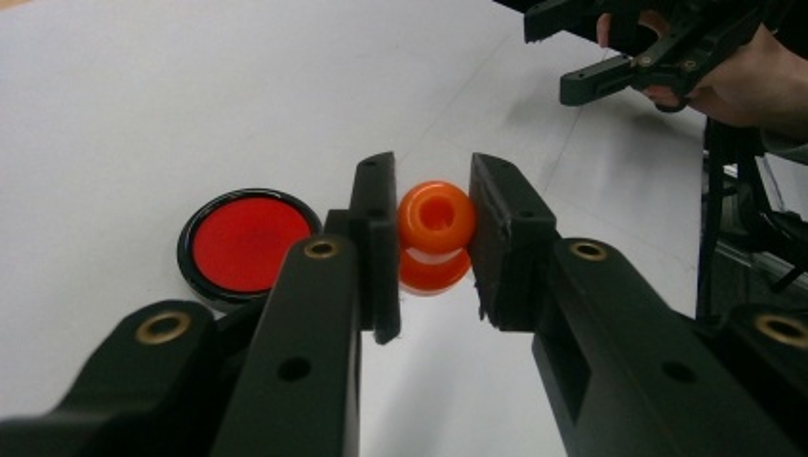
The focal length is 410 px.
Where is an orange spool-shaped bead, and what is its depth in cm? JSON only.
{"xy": [435, 208], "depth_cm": 10.7}
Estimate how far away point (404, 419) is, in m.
0.174
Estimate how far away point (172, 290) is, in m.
0.189
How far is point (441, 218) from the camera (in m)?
0.108
